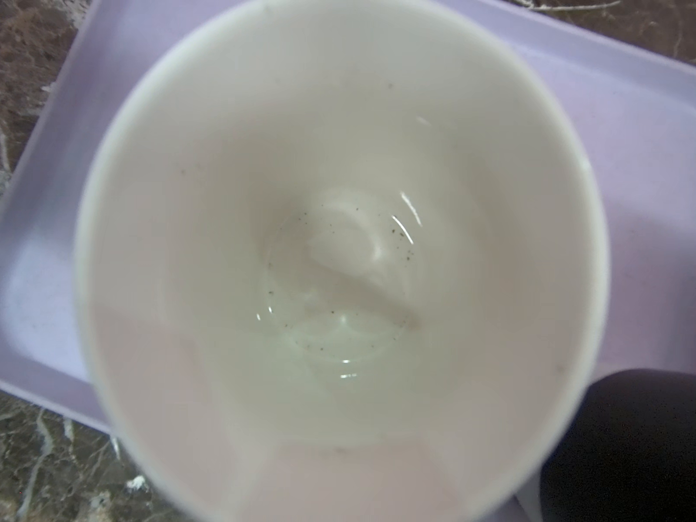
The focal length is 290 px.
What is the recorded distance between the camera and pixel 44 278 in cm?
13.0

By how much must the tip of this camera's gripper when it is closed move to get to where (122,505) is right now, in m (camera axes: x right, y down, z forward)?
(-0.096, 0.049, 0.032)

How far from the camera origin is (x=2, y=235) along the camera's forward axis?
4.90 inches

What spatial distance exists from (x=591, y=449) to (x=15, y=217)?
0.751 feet

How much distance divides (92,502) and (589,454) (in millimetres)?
190

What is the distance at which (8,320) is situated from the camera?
0.127 metres

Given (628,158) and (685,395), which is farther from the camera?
(628,158)

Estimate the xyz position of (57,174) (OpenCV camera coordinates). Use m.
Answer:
(-0.136, -0.038, 0.134)

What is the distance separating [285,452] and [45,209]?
0.503 feet

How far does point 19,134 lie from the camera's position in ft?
0.460

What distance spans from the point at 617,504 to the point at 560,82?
15.9 centimetres

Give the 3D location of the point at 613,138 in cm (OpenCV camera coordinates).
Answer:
(12.6, -5.5, 14.2)

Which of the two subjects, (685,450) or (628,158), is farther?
(628,158)

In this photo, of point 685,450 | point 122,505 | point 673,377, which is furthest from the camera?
point 122,505

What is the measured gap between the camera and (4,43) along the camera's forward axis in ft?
0.474

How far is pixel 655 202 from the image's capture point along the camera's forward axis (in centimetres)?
13.9

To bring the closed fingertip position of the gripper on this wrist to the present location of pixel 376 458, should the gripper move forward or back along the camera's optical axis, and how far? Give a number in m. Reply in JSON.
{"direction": "back", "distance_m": 0.024}

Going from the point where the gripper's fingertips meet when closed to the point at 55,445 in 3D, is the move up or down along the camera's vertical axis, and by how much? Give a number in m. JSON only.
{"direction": "down", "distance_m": 0.026}

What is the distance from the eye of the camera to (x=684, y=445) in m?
0.065

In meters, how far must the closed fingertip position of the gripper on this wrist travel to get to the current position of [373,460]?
0.027

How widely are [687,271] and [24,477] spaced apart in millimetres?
308

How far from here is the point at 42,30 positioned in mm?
146

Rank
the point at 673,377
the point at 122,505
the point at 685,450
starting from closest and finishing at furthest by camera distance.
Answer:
the point at 685,450
the point at 673,377
the point at 122,505

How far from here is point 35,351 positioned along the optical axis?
0.127m

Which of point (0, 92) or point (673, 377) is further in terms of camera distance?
point (0, 92)

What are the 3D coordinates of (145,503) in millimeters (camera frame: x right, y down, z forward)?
(-88, 99, 126)

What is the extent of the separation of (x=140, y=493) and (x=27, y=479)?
5.1 centimetres
